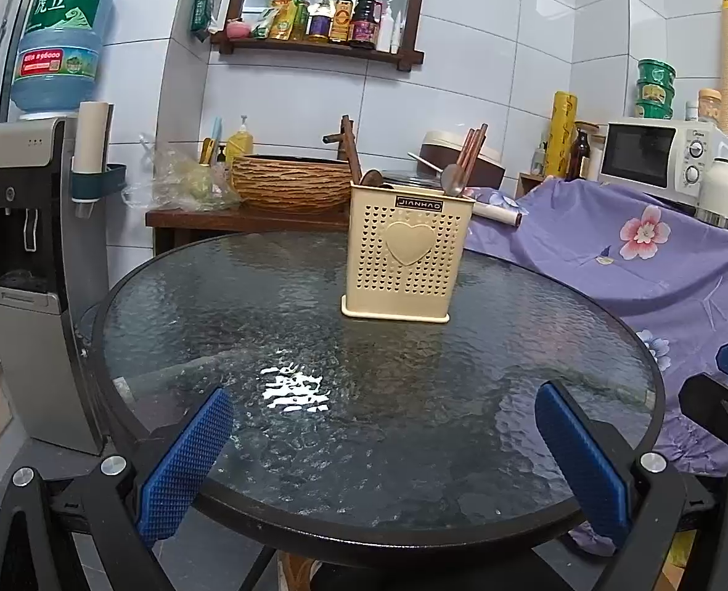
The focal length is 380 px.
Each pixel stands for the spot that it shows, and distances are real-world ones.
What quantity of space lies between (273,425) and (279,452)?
0.029 meters

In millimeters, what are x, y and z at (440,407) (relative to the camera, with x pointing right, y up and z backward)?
(64, -96, -309)

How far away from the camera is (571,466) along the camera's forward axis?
8.3 centimetres

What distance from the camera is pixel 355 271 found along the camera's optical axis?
0.434m

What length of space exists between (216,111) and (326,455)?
4.373ft

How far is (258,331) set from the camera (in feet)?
1.309

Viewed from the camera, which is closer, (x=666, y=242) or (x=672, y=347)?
(x=672, y=347)

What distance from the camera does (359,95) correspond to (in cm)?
124.6

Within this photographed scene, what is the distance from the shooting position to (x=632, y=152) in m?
0.912

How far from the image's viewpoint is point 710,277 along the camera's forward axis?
55.2cm

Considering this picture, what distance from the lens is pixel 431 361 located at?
38.0cm

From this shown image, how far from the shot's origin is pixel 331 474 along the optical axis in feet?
0.753

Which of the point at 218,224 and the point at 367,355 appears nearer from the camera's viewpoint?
the point at 367,355

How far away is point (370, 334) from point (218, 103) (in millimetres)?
1194

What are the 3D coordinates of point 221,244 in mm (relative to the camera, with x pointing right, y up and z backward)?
(-272, 94, -681)

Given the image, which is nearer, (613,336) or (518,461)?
(518,461)

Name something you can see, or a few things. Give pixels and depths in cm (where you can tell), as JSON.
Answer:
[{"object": "purple flowered cloth", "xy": [695, 257], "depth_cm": 60.7}, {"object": "woven basket", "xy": [288, 183], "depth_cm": 93.1}, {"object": "round glass table", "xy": [238, 294]}, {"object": "cream perforated utensil holder", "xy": [405, 257], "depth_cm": 42.9}, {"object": "metal spoon", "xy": [451, 177], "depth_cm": 44.2}, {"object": "microwave", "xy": [658, 158], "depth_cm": 80.3}]

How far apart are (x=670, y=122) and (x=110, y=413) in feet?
4.341
